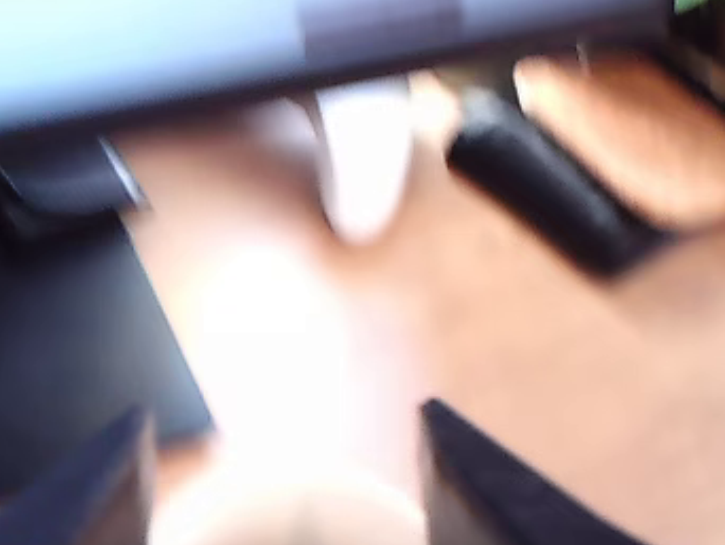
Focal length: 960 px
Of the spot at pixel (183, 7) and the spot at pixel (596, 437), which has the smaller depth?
the spot at pixel (183, 7)

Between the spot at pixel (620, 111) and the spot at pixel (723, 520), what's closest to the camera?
the spot at pixel (723, 520)

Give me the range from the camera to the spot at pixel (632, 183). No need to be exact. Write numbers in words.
four hundred ten millimetres

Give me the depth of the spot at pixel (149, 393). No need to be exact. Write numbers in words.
three hundred thirty-four millimetres

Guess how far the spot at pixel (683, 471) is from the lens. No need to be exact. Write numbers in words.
three hundred sixty-six millimetres

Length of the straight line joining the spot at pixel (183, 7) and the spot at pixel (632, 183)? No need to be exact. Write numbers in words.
two hundred thirty-five millimetres

